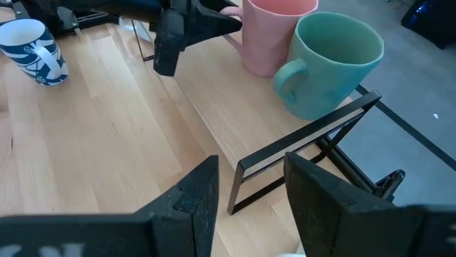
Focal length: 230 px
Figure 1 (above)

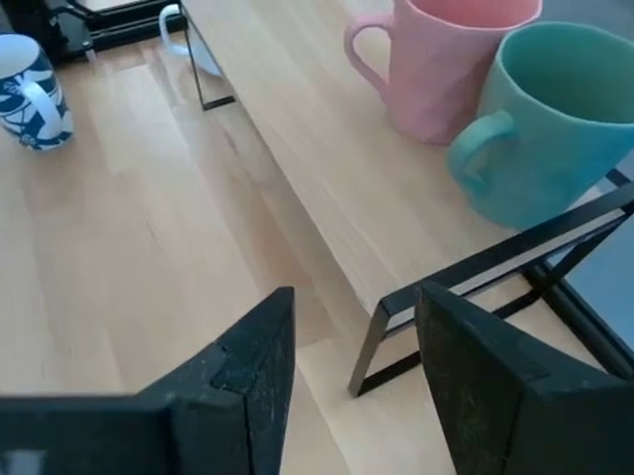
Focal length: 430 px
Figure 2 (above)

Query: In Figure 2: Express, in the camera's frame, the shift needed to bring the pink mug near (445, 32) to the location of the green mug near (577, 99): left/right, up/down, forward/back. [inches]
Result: 3.2 to the right; 1.4 down; 0.4 forward
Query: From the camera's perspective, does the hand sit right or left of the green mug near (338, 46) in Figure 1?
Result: left
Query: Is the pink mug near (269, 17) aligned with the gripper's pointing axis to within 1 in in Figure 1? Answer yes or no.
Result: No
